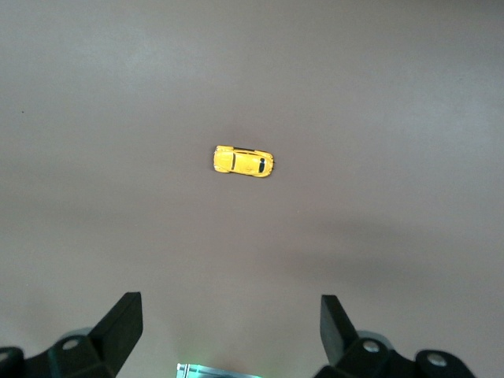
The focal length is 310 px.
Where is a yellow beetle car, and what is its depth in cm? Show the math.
Pixel: (247, 161)
Opposite edges: (213, 157), (273, 165)
Apparent size = √((273 − 213)² + (165 − 157)²) = 61 px
True size ≈ 10.6 cm
Depth = focal length × true size ÷ apparent size = 310 × 10.6 ÷ 61 = 53.9 cm
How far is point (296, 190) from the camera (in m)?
0.571
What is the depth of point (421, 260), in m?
0.592
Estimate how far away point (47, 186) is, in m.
0.582
